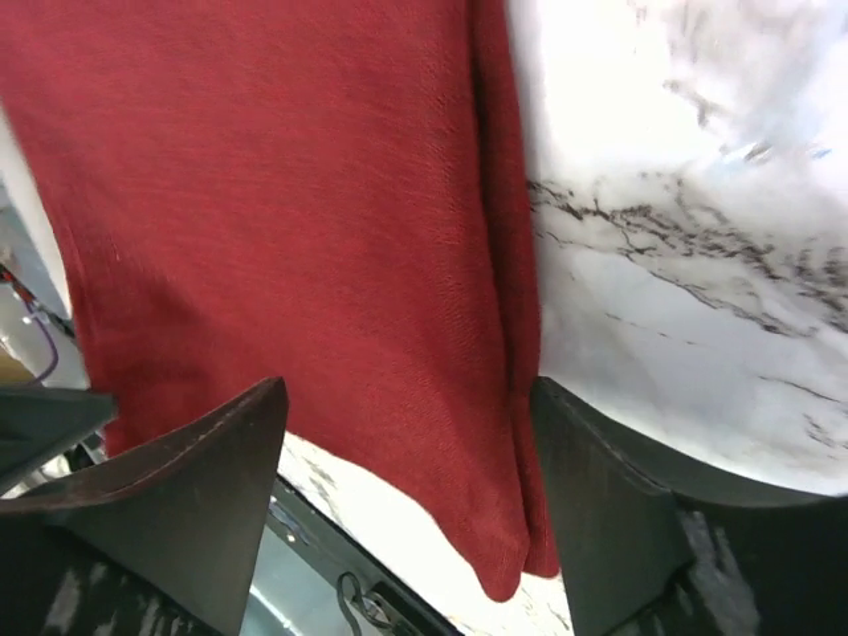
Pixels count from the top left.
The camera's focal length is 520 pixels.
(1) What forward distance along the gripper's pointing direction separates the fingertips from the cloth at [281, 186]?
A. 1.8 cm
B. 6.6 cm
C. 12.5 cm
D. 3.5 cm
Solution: B
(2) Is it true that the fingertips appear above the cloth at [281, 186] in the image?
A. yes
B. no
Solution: B
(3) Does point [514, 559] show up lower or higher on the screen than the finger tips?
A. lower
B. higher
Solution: A
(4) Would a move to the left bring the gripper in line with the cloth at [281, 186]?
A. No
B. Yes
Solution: B
